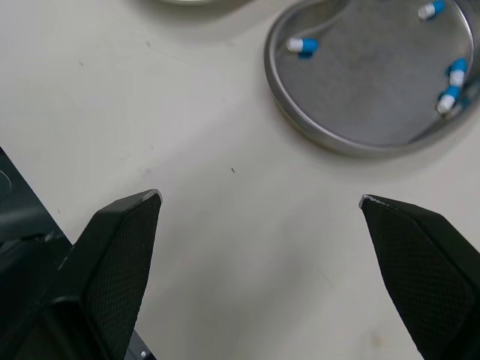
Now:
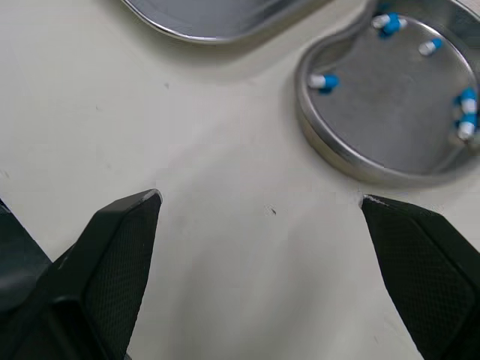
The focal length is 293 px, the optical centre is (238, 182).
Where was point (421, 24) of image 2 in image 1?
out of view
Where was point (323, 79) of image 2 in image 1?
[301, 43]
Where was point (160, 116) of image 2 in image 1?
[140, 76]
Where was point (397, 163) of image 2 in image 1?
[367, 134]
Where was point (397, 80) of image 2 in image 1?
[386, 46]
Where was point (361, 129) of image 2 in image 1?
[337, 97]
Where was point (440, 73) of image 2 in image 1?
[437, 40]
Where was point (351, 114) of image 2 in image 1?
[328, 81]
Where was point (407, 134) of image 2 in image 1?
[385, 105]
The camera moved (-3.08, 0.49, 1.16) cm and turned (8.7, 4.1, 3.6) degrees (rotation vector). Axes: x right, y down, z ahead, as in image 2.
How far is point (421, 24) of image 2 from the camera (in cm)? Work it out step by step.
Match in image 1: out of view, so can't triangulate
Depth ≈ 22.3 cm
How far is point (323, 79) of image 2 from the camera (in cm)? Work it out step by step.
Match in image 1: (301, 43)
Lens distortion: small
With the camera's turn undone = (301, 43) rotated by (-8.7, -4.1, -3.6) degrees = (270, 93)
Shift in x = 270 − 323 = -53 px
Pixels from centre = 270 − 238 = 32 px
Depth = (focal length × move right − pixels from centre × move ahead) ÷ shift = (293 × (-3.08) − 32 × 1.16) ÷ (-53) = (-902.44 − 37.12) ÷ (-53) = -939.56 ÷ (-53) = 17.7 cm
